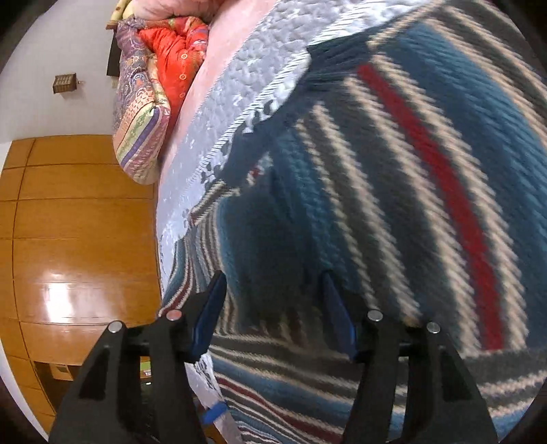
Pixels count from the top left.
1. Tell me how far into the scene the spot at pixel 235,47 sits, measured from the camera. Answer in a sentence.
The depth of the spot at pixel 235,47 is 25.6 centimetres.
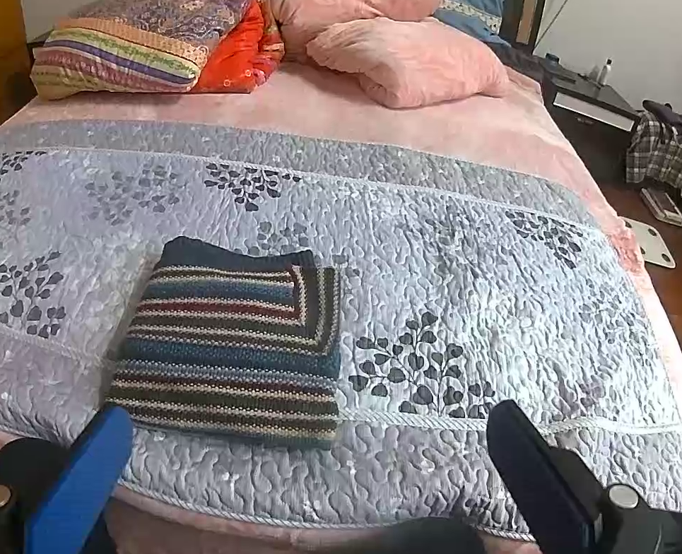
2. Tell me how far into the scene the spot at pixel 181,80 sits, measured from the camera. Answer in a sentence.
The depth of the spot at pixel 181,80 is 93.4 centimetres.
